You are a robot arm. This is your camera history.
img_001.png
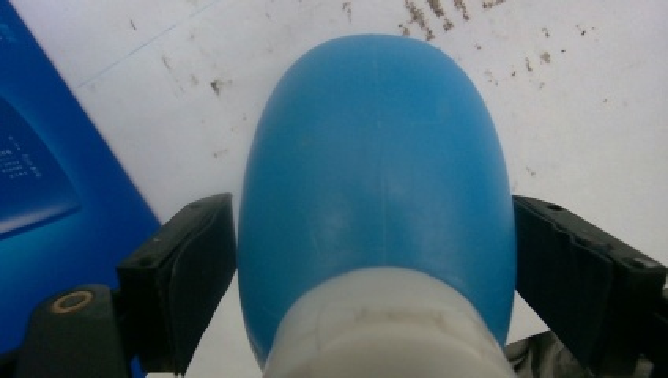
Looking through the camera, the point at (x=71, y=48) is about 8.1 in away.
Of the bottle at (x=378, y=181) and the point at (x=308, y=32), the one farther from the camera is the point at (x=308, y=32).
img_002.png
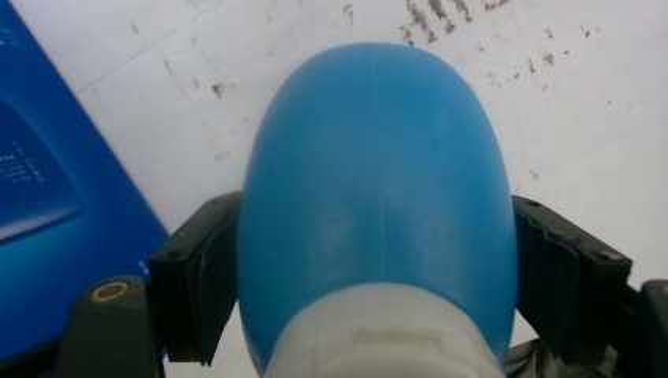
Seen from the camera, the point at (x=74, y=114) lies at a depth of 8.1 in.
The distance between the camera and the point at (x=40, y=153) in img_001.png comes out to 6.8 in.
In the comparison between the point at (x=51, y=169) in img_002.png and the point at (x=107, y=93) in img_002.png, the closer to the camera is the point at (x=51, y=169) in img_002.png.
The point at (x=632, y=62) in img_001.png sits 7.7 in from the camera.
